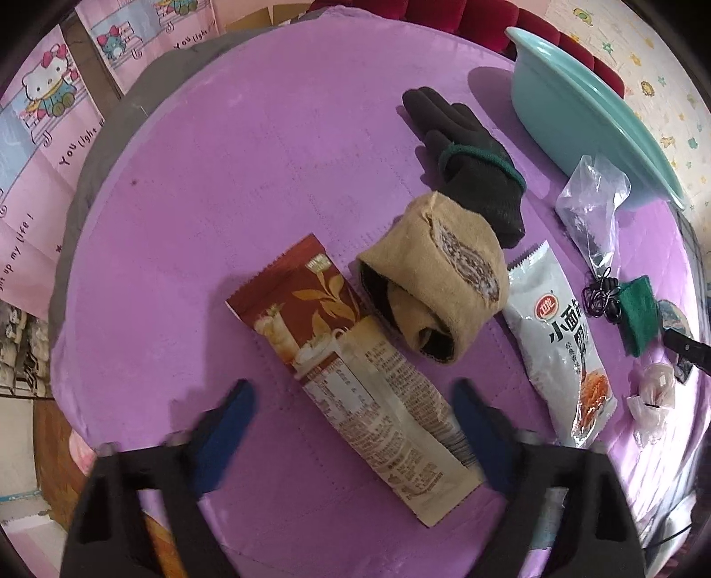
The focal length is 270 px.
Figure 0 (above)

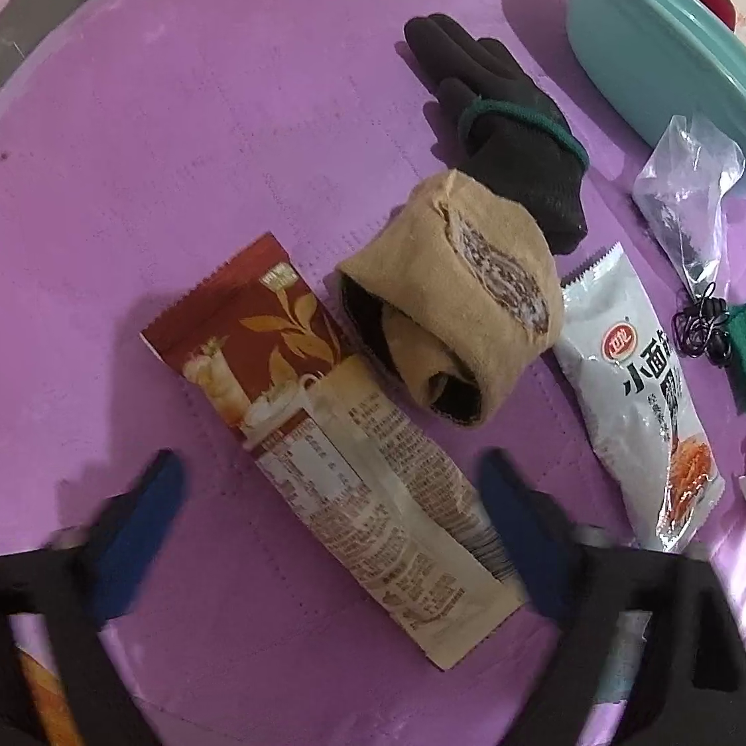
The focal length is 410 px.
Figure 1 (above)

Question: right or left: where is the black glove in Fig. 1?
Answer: Right.

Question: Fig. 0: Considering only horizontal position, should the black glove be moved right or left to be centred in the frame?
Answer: Left.

